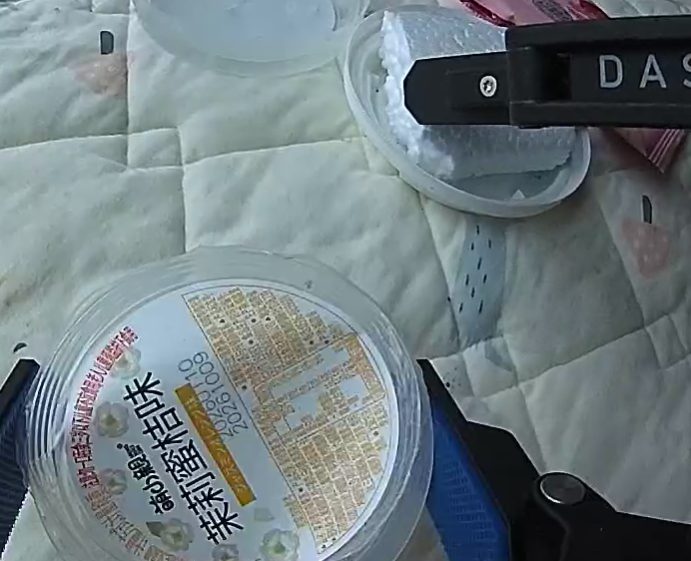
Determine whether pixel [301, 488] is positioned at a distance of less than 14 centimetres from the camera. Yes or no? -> Yes.
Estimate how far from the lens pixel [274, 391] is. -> 10.4 centimetres.
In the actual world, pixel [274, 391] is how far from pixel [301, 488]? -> It's about 1.8 centimetres.
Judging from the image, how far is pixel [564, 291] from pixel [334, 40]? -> roughly 12.7 centimetres
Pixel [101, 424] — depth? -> It's 9.5 centimetres away.
